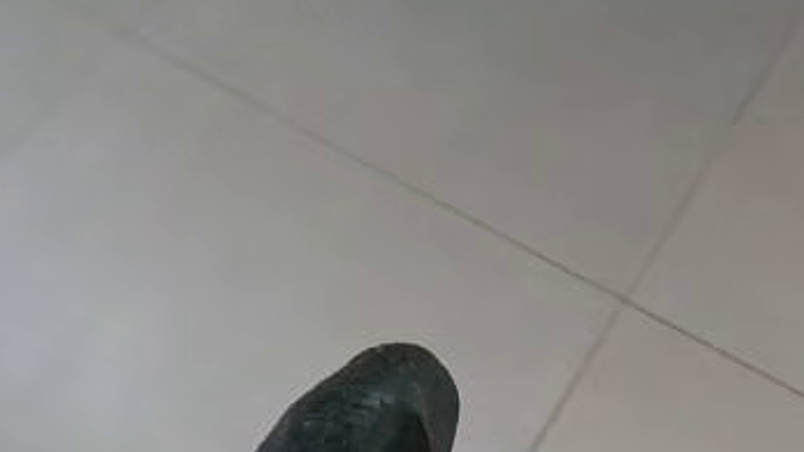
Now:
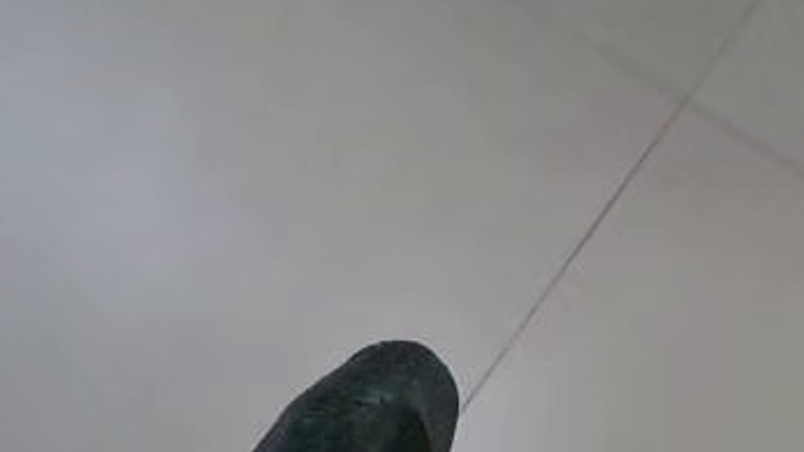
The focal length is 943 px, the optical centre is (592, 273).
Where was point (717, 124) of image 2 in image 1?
[649, 313]
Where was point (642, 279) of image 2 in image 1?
out of view
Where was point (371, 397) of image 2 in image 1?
on the gripper
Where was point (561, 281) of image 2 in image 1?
out of view
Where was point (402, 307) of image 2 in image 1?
out of view
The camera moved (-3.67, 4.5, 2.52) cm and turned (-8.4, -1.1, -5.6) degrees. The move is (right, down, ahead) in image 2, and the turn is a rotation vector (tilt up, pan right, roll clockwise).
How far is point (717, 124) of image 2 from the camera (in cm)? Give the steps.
Match in image 1: (649, 313)
Lens distortion: small
With the camera's turn undone = (649, 313) rotated by (8.4, 1.1, 5.6) degrees = (670, 181)
Shift in y = 181 - 124 = 57 px
Pixels from centre = 181 - 273 = -92 px
Depth = (focal length * move down - pixels from centre * move ahead) / shift = (943 * 4.5 - (-92) * 2.52) / 57 = (4243.5 - (-231.84)) / 57 = 4475.34 / 57 = 78.5 cm
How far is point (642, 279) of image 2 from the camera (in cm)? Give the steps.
Match in image 1: out of view, so can't triangulate
Depth: about 74.4 cm
